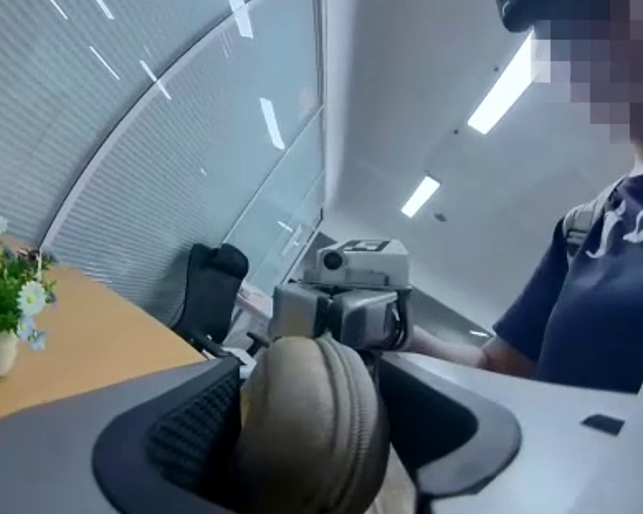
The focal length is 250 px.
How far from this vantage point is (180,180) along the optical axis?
975 millimetres

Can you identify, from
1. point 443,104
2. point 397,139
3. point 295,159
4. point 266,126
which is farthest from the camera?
point 397,139

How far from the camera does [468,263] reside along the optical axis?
16.000 feet

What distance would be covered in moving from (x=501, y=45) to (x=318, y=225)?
3.594 meters

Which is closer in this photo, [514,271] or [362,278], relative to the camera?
[362,278]

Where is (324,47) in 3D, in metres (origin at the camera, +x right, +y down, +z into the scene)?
(0.035, -1.307, 1.260)

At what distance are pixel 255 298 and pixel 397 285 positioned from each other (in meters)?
1.721

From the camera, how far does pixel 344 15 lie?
1231 mm

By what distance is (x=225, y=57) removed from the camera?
2.508ft

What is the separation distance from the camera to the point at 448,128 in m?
2.610

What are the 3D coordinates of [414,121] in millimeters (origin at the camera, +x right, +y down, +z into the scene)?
(1158, -1654, 2737)

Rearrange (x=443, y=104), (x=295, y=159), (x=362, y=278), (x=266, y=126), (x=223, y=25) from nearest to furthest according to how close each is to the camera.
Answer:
(x=362, y=278) → (x=223, y=25) → (x=266, y=126) → (x=295, y=159) → (x=443, y=104)

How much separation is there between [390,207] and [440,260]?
180.3 centimetres

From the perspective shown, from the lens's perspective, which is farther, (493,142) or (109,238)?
(493,142)

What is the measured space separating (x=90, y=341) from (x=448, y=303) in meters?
5.482

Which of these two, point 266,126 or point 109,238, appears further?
point 266,126

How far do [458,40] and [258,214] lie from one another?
7.857 feet

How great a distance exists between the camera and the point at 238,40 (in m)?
0.758

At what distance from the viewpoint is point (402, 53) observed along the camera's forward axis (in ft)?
6.516

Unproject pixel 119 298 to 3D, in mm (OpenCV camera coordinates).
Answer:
(-584, 130, 602)

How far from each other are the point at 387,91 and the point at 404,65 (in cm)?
40.3

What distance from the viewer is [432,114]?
2.544 meters

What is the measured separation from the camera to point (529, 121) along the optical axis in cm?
198.1
